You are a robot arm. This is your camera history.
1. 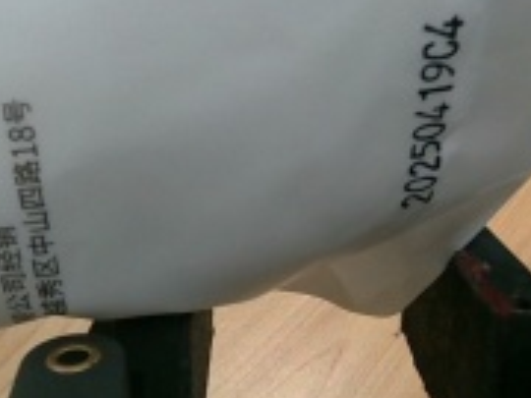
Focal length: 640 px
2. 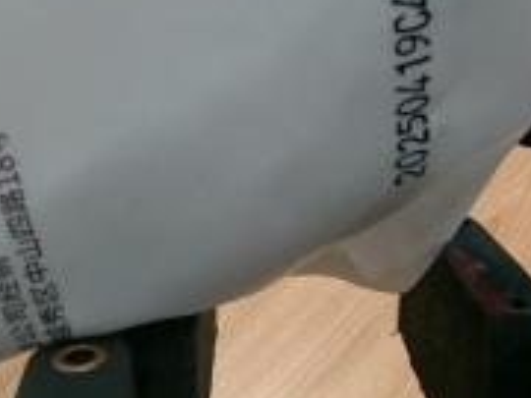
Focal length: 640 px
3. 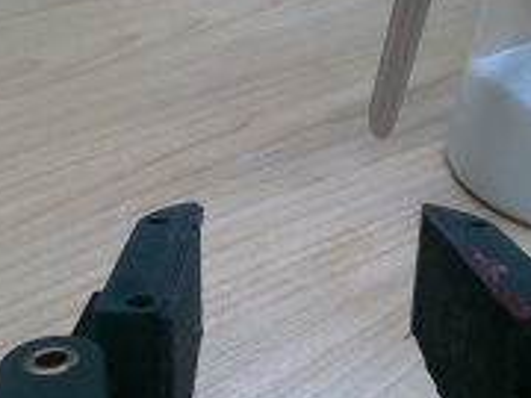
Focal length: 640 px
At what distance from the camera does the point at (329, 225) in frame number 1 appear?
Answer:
It's roughly 7 centimeters from the lens.
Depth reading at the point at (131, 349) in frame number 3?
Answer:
Looks like 7 centimeters.
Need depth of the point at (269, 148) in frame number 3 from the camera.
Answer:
I'd estimate 23 centimeters.
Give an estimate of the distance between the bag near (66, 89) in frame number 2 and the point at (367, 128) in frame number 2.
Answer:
It's about 3 centimeters.
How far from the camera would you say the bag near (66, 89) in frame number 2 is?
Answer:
Looks like 6 centimeters.
